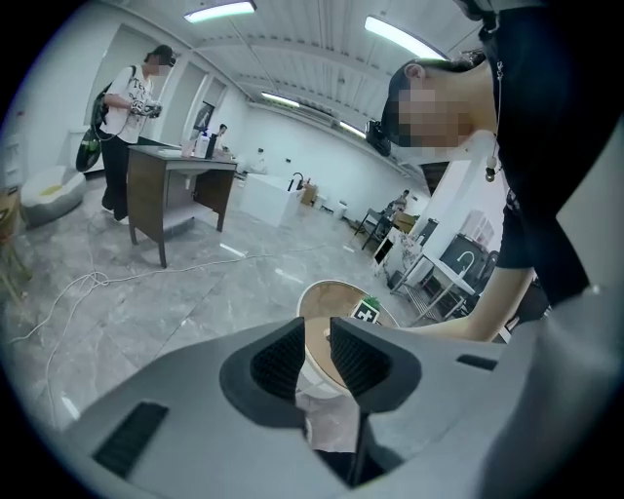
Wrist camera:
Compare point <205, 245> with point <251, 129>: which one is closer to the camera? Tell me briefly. Point <205, 245> is the nearer one.
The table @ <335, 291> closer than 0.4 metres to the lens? No.
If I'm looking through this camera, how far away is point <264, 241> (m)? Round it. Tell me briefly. The depth is 1.7 metres.
